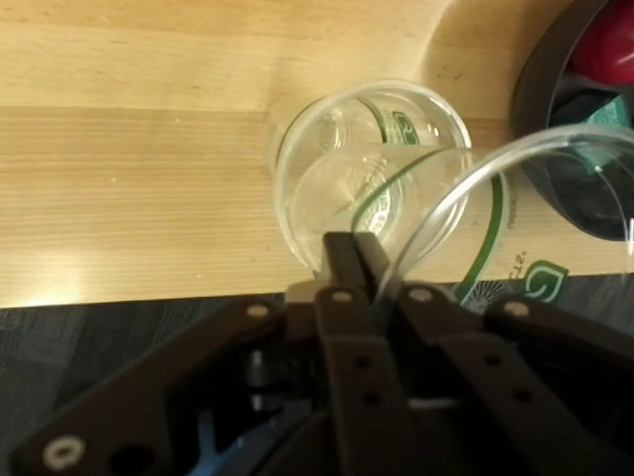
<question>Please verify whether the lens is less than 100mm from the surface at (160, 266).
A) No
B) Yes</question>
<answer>A</answer>
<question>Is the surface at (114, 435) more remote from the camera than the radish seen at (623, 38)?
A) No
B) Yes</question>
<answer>A</answer>
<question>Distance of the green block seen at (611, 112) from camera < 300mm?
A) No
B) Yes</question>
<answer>A</answer>
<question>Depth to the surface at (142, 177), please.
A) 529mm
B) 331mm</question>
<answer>B</answer>
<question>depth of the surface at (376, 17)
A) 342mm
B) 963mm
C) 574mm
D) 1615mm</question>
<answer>A</answer>
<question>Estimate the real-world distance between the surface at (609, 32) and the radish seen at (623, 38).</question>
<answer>9mm.</answer>
